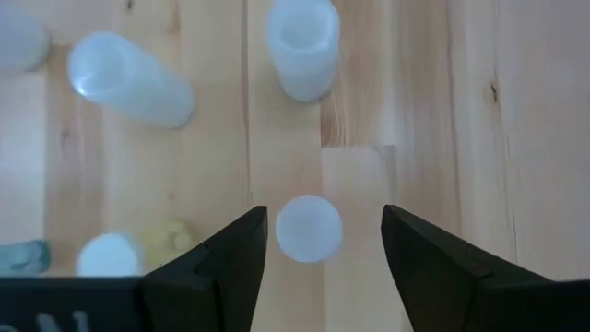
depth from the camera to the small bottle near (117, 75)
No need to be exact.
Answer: About 0.13 m.
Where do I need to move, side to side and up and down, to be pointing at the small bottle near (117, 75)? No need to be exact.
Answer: Left 0.09 m; up 0.05 m.
